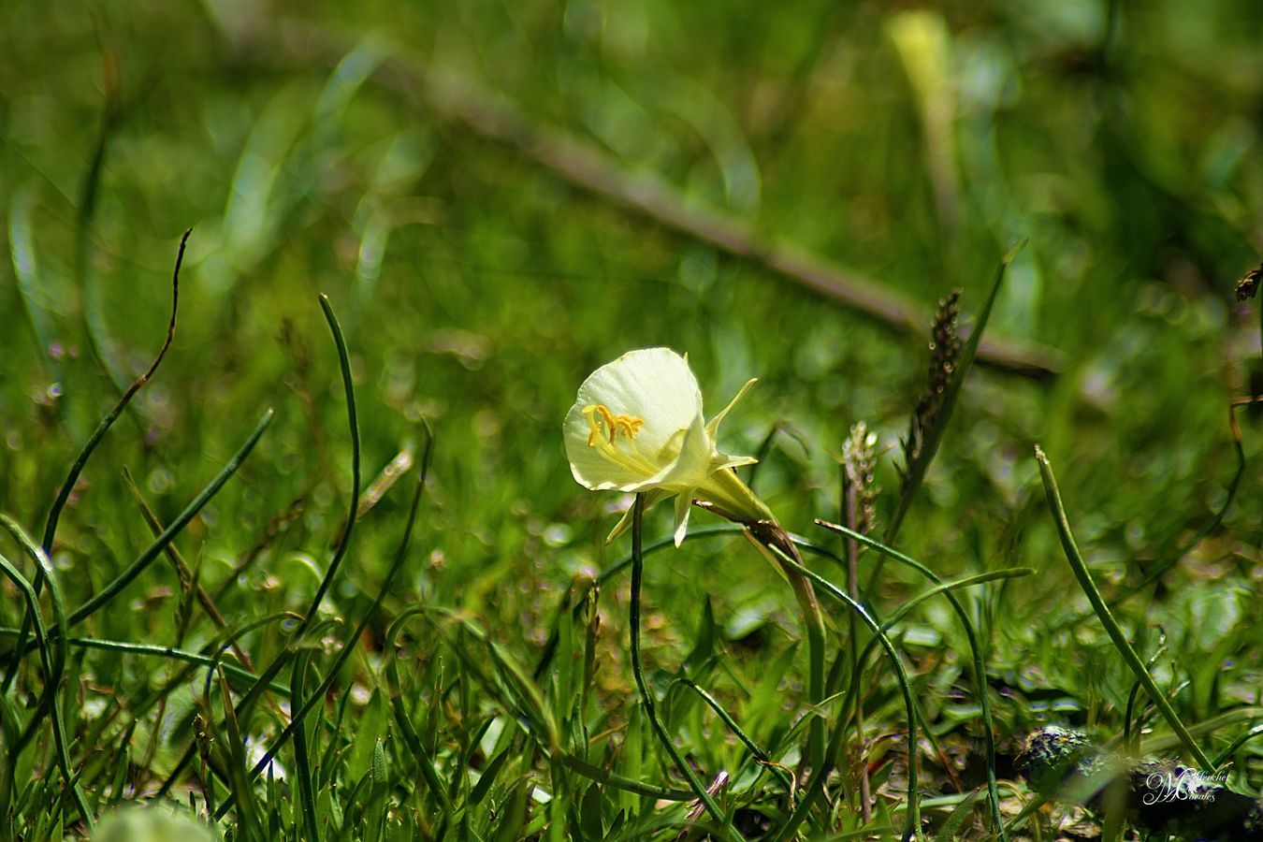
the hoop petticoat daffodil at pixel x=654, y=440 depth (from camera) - 23.9 cm.
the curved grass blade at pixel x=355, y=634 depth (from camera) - 23.5 cm.
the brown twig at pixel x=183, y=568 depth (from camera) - 26.5 cm.
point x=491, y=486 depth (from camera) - 33.2 cm.
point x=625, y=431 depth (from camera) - 23.7 cm.
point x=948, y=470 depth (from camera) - 34.4 cm.
